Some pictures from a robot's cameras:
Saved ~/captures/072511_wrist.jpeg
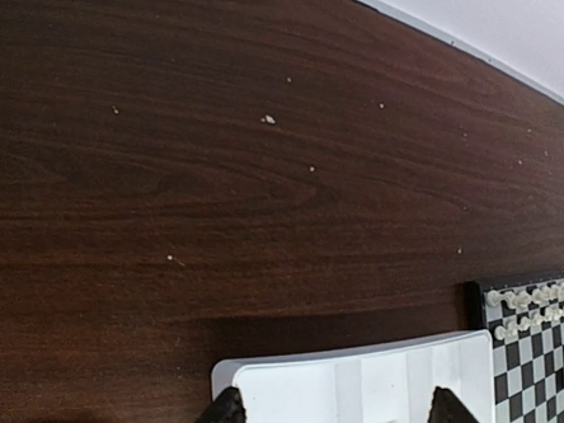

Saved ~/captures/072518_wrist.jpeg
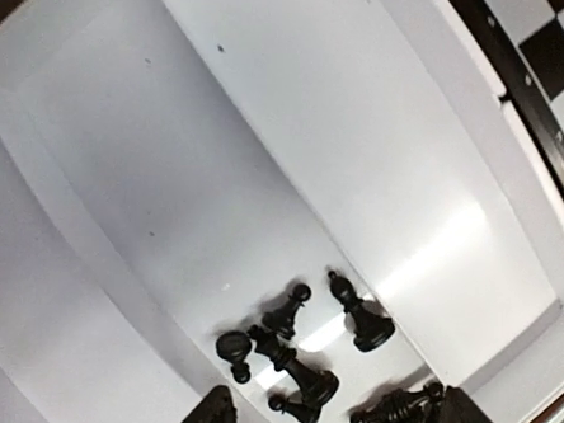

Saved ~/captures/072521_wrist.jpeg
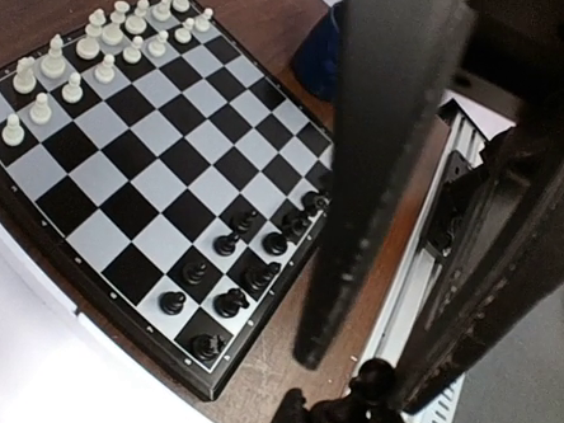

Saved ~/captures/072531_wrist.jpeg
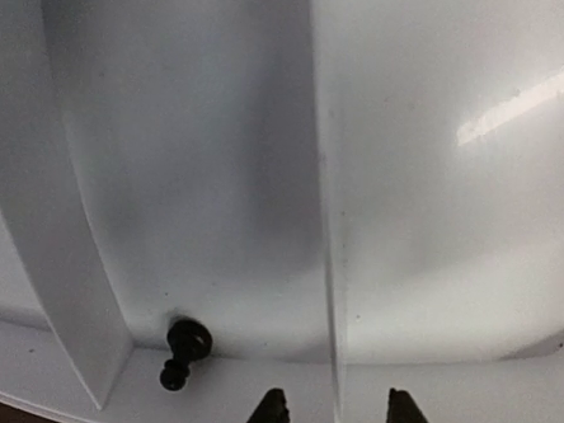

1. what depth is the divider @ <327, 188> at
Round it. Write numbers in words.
Eleven centimetres
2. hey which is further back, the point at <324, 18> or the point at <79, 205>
The point at <79, 205>
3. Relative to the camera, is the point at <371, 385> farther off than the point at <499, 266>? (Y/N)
Y
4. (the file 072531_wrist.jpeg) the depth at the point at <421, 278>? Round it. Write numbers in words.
Twelve centimetres
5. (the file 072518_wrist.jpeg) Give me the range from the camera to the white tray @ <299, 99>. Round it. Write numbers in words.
Seventeen centimetres
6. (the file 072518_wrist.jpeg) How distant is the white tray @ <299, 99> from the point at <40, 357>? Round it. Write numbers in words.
Seventeen centimetres
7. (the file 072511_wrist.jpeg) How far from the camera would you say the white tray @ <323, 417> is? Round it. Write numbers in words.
Thirty-one centimetres
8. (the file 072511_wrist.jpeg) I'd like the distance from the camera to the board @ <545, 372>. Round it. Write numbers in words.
Forty-six centimetres
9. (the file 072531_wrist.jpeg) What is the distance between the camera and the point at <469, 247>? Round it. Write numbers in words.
Eleven centimetres
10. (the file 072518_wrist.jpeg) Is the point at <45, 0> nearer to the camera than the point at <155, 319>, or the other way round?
The point at <45, 0>
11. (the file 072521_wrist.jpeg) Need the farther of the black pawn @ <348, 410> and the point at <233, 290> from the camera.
The point at <233, 290>
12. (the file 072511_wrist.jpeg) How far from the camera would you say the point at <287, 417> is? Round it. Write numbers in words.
Thirty centimetres
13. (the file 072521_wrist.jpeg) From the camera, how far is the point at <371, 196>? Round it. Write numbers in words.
Six centimetres
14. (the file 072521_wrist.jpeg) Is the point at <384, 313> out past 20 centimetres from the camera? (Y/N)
Y
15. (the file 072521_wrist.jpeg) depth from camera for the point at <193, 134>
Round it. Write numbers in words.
Thirty-four centimetres
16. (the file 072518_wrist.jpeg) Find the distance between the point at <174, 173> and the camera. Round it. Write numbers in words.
Seventeen centimetres
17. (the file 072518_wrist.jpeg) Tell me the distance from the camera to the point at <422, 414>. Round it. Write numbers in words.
Nineteen centimetres
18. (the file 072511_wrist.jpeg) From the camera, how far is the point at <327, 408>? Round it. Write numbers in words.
Thirty-one centimetres
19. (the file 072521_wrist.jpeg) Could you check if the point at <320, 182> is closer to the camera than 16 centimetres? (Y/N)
N
